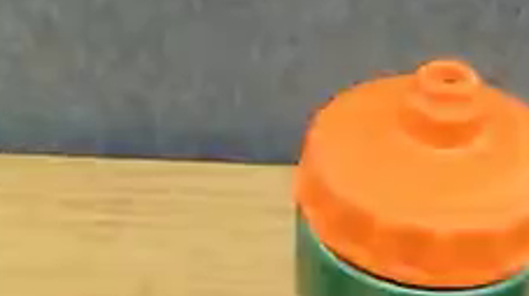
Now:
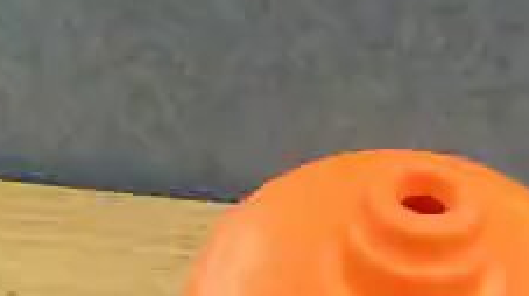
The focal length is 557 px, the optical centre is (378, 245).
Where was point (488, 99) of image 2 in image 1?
[454, 16]
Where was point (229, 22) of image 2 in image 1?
out of view
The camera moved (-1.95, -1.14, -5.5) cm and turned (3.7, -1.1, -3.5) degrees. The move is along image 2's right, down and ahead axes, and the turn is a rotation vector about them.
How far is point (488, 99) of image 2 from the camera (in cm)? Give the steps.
Match in image 1: (454, 16)
Lens distortion: small
With the camera's turn undone = (454, 16) rotated by (-3.7, 1.1, 3.5) degrees = (475, 62)
Shift in y = 62 − 99 = -37 px
Pixels from centre = 62 − 245 = -183 px
Depth = (focal length × move down − pixels from centre × move ahead) ÷ shift = (557 × (-1.14) − (-183) × (-5.5)) ÷ (-37) = (-634.98 − 1006.5) ÷ (-37) = -1641.48 ÷ (-37) = 44.4 cm
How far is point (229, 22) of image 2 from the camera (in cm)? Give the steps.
Match in image 1: out of view, so can't triangulate
Depth ≈ 41.3 cm
